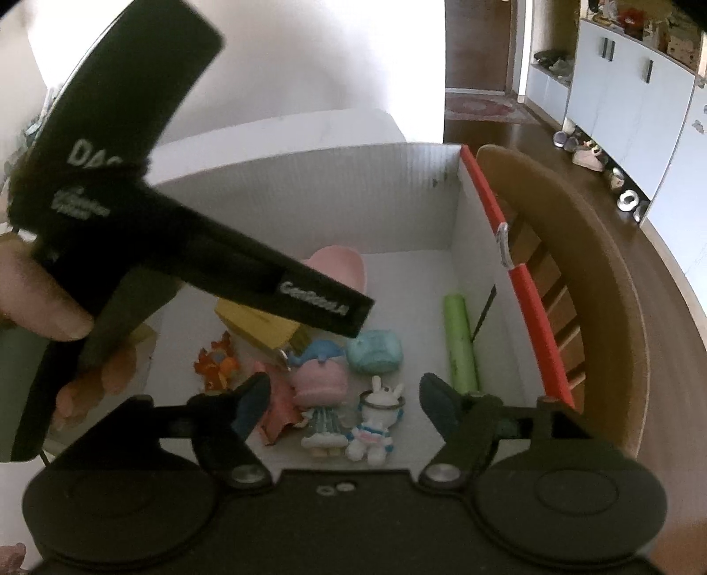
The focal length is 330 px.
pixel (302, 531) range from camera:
0.042 m.
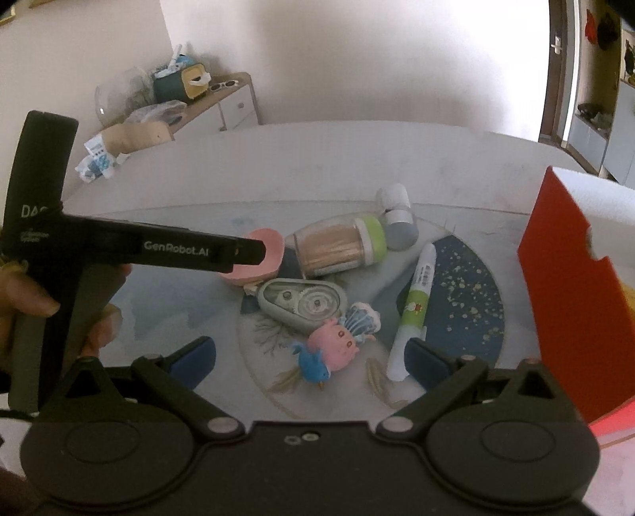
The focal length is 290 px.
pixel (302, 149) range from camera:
0.449 m.
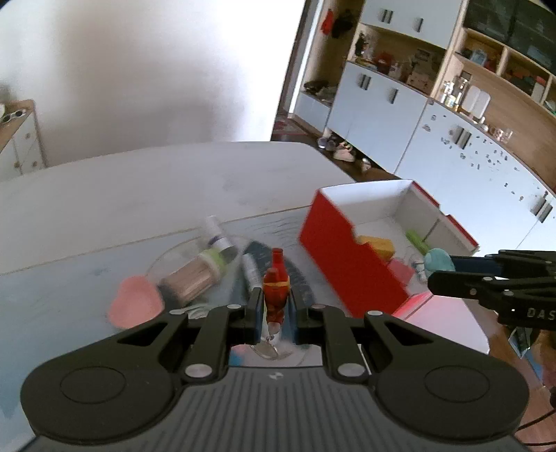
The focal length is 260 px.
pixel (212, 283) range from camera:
0.317 m.
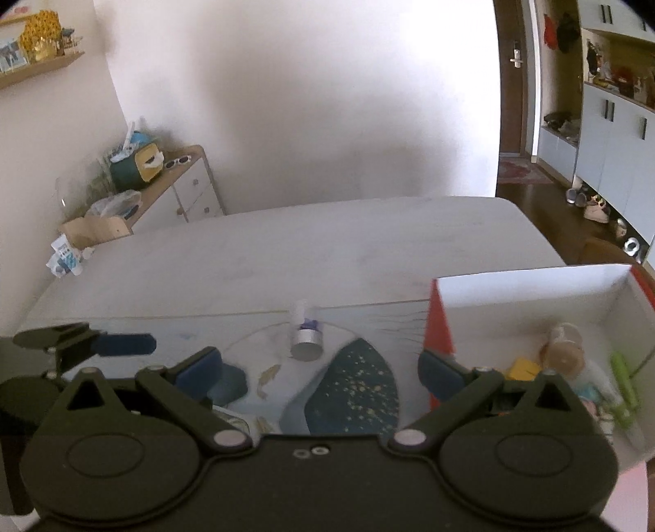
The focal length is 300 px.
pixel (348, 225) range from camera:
0.516 m.
